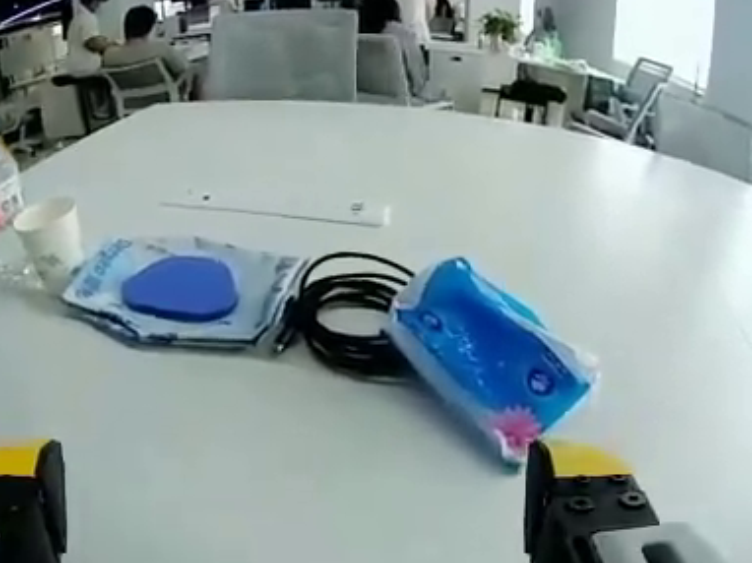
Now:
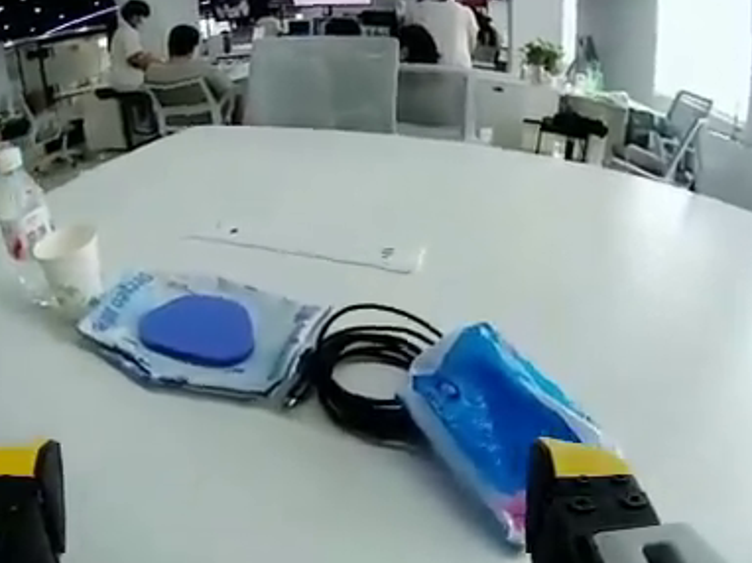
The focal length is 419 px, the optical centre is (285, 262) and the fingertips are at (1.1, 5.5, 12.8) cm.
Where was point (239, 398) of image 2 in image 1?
[228, 348]
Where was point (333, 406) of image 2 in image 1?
[320, 348]
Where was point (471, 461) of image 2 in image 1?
[460, 385]
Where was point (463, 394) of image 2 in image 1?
[445, 325]
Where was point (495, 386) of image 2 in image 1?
[474, 315]
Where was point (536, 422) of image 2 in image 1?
[517, 344]
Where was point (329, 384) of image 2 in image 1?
[314, 327]
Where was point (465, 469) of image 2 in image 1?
[454, 393]
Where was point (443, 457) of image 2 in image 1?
[432, 384]
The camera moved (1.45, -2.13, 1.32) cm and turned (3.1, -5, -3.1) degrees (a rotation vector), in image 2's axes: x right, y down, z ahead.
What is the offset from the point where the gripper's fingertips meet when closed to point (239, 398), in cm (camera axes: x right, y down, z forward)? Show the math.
Same point in image 1: (228, 348)
Lens distortion: too large to triangulate
Depth by eye ≈ 31.3 cm
Right of the camera ≈ -3.6 cm
Down from the camera ≈ 10.6 cm
Offset = (right, down, depth) - fingertips = (-3.6, 10.6, 31.3) - (1.1, 5.5, 12.8) = (-4.7, 5.1, 18.5) cm
Between the fingers? no
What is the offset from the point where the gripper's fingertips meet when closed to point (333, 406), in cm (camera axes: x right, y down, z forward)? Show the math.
Same point in image 1: (320, 348)
Lens distortion: too large to triangulate
Depth by eye ≈ 29.0 cm
Right of the camera ≈ 3.5 cm
Down from the camera ≈ 10.5 cm
Offset = (right, down, depth) - fingertips = (3.5, 10.5, 29.0) - (1.1, 5.5, 12.8) = (2.4, 5.0, 16.2) cm
Between the fingers? no
